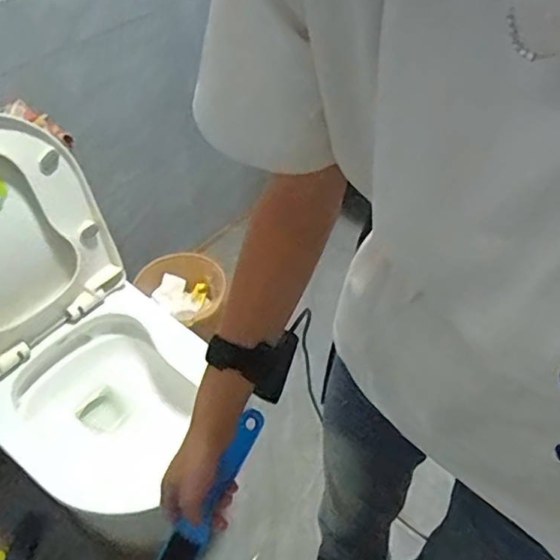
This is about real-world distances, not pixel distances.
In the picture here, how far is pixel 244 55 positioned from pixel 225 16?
0.93 inches

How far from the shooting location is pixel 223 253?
1816 millimetres

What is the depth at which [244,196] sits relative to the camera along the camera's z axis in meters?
1.925

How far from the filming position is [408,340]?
0.423m

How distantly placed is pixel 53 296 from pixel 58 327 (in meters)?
0.080

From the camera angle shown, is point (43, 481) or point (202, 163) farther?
point (202, 163)

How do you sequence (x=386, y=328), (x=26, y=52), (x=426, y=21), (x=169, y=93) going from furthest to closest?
(x=169, y=93), (x=26, y=52), (x=386, y=328), (x=426, y=21)

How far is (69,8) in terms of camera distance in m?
1.132

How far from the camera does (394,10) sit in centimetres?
22.9

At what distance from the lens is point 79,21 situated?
1157 mm

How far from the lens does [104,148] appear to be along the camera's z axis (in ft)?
4.369

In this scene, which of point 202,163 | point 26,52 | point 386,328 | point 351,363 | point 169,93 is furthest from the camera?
point 202,163

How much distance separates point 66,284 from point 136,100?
50.3 cm

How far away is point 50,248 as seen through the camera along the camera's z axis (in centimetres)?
103.2

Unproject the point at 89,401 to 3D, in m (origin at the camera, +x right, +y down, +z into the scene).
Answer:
(-0.430, 0.274, 1.222)

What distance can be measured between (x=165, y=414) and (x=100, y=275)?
44.0 cm

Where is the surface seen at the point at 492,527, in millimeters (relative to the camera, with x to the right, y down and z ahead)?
(228, 267, 596)

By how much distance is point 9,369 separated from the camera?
40.77 inches

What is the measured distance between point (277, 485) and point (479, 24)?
121.7 cm

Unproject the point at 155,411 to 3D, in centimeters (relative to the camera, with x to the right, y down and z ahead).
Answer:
(-31.2, 33.0, 136.0)

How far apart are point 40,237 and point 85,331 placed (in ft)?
0.809

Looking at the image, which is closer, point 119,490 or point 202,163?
point 119,490

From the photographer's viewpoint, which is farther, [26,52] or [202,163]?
[202,163]
